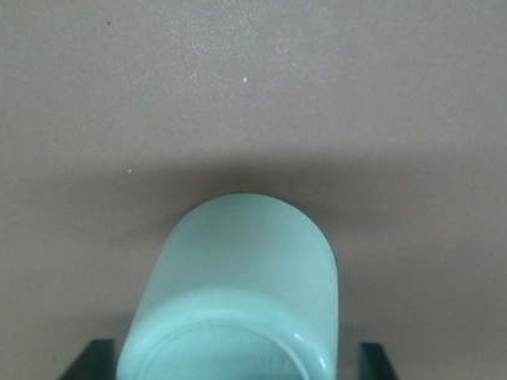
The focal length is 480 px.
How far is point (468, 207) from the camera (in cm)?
19.0
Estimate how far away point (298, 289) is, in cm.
12.9
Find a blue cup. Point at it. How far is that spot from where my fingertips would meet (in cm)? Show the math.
Where the fingertips would meet: pixel (241, 359), depth ≈ 16.4 cm
Blue cup: pixel (227, 369), depth ≈ 11.5 cm
Ahead = object depth − fingertip depth = 11.5 − 16.4 = -4.9 cm
Right of the fingertips ≈ 0.0 cm
Down from the fingertips ≈ -1.5 cm
Total distance = √(ahead² + right² + down²) = √((-4.9)² + 0.0² + (-1.5)²) = 5.1 cm
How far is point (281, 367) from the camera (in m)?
0.11
